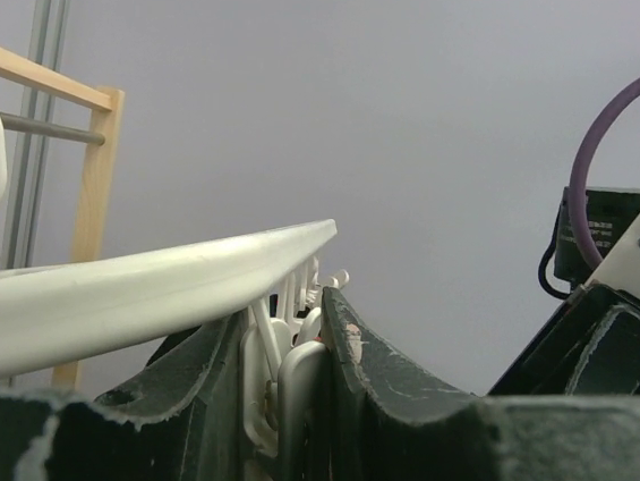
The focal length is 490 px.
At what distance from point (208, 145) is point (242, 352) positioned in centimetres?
58.6

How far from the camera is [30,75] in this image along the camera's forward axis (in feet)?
1.018

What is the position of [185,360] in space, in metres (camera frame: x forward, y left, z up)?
(0.090, 0.025, -0.022)

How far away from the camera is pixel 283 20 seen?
646mm

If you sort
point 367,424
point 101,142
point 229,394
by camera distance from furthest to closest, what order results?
point 101,142, point 229,394, point 367,424

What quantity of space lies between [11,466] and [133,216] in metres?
0.685

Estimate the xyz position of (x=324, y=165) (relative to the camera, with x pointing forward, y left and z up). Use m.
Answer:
(0.663, -0.005, 0.102)

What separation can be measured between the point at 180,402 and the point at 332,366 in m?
0.042

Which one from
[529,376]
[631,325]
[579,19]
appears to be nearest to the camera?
[631,325]

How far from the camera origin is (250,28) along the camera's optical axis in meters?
0.646

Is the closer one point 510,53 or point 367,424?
point 367,424

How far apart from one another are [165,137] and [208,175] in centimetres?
7.8

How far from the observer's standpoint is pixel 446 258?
67.5 centimetres

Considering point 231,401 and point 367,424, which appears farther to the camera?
point 231,401

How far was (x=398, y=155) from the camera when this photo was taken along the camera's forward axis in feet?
2.170

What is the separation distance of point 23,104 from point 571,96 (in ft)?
2.336

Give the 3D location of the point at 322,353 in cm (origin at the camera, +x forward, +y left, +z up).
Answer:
(11.1, 0.0, -2.5)

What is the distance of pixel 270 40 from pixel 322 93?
99 millimetres

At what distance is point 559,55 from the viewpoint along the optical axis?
0.648 meters

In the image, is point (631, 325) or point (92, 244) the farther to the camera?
point (92, 244)

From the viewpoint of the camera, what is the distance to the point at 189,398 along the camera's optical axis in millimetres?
71

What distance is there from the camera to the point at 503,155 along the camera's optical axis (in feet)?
2.166

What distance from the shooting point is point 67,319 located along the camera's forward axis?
0.086 m
